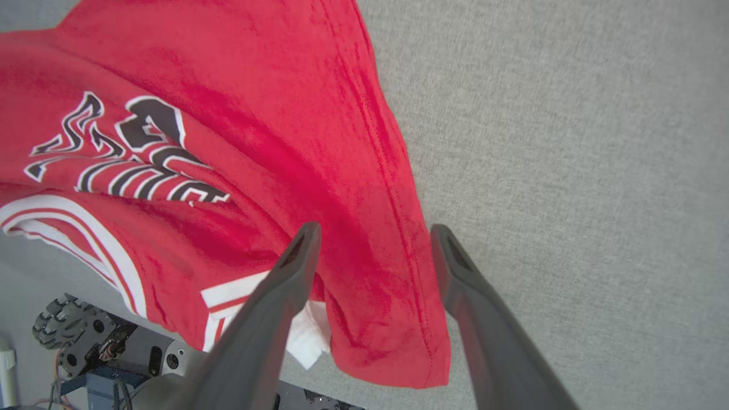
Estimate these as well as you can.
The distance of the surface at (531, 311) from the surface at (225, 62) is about 25 centimeters.
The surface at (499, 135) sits 16 centimeters from the camera.
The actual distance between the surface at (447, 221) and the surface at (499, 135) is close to 6 centimeters.
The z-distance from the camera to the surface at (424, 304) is 18 centimeters.
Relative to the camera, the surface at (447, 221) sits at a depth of 17 centimeters.
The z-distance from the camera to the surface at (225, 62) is 17 centimeters.
